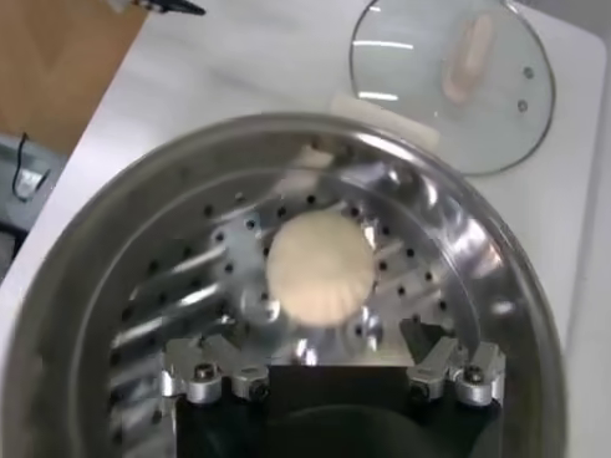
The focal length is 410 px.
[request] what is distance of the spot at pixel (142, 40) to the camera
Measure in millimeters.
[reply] 493 mm
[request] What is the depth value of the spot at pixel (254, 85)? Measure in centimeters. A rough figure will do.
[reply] 50 cm
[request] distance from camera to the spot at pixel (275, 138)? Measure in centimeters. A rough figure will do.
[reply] 26 cm
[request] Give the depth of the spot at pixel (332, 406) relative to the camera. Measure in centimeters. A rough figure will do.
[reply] 14 cm
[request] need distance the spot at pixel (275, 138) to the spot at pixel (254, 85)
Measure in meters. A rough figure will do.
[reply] 0.27 m
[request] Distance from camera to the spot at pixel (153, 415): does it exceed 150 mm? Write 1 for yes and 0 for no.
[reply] 1
